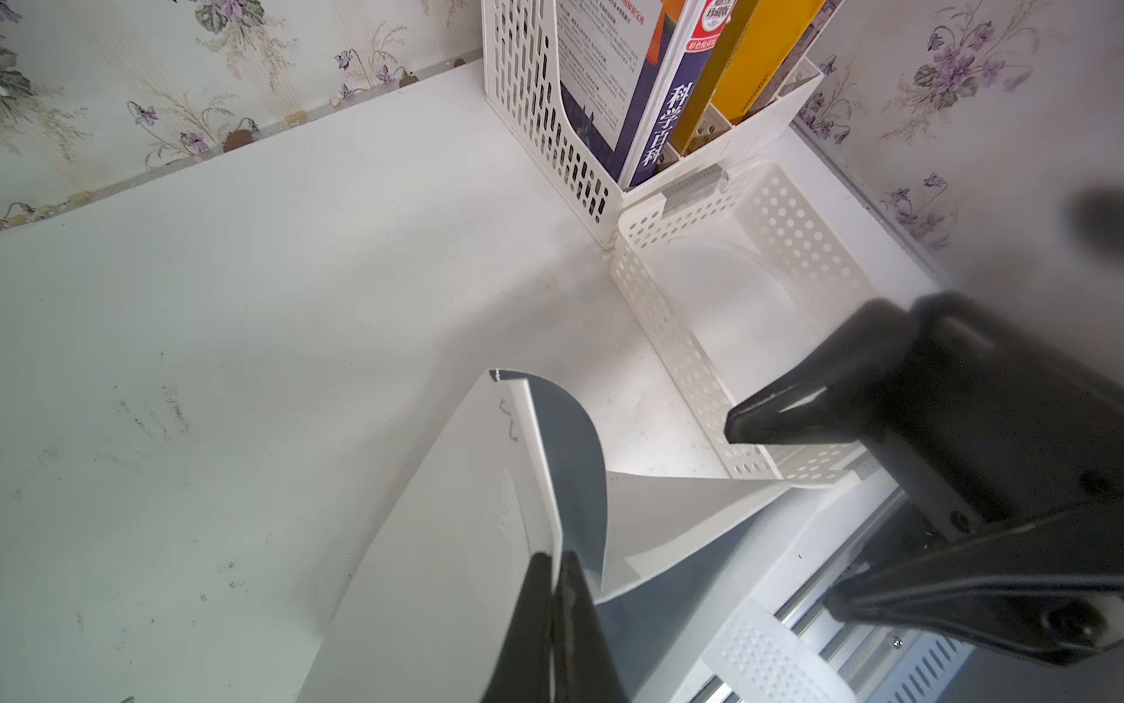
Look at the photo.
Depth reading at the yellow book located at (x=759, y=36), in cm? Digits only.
41.7
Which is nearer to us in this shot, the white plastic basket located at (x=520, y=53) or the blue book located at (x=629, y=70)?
blue book
